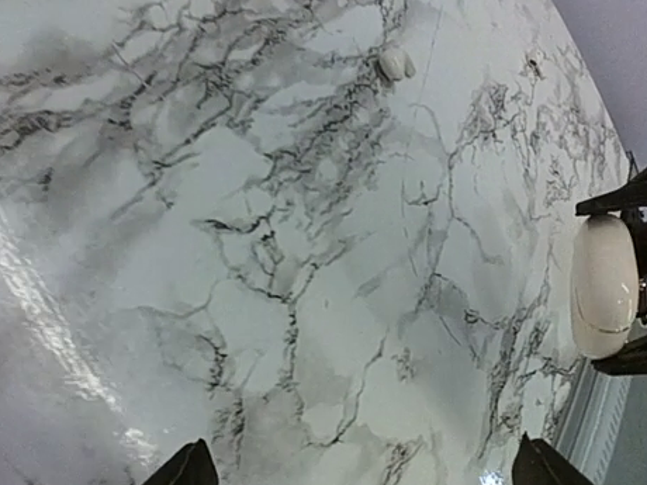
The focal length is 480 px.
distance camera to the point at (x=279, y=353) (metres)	0.18
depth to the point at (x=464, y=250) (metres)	0.26
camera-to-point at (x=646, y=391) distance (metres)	0.46
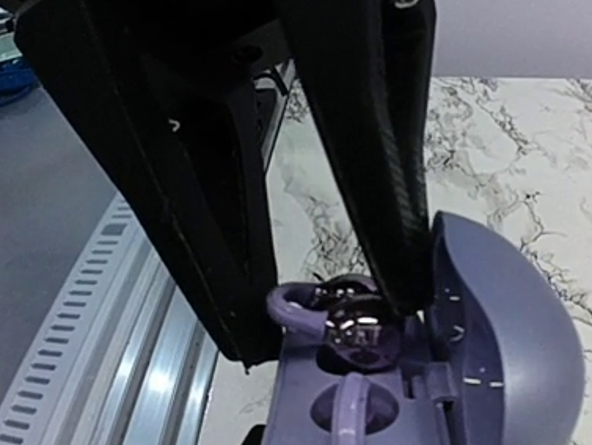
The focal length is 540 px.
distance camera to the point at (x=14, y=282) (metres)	0.37
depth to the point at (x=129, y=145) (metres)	0.09
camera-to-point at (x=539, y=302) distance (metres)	0.07
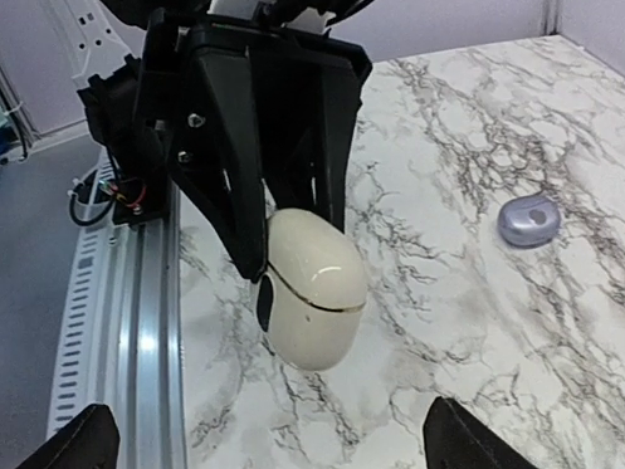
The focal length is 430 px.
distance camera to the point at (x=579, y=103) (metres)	0.52
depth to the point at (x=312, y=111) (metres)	0.17
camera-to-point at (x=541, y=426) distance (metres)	0.26
